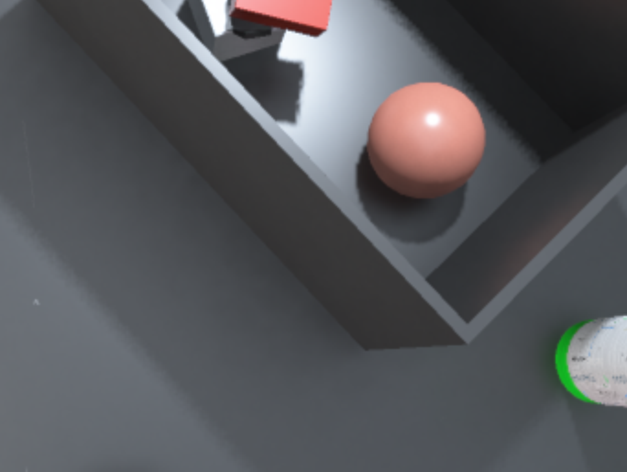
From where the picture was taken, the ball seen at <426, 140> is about 456 mm away.
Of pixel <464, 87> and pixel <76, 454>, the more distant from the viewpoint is pixel <464, 87>.
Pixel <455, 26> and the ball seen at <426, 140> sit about 121 mm from each other.
